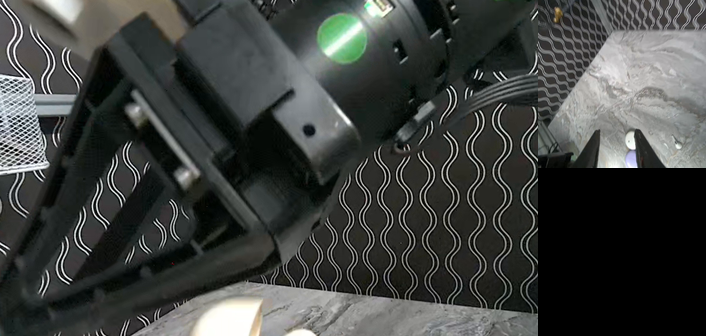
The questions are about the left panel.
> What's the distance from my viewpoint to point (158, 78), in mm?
107 mm.
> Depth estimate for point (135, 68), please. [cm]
10.8 cm.
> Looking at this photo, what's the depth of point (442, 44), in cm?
12.7 cm.
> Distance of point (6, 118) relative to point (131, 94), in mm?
475 mm.
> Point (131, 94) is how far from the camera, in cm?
11.0 cm.
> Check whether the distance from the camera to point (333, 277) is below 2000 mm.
Yes.
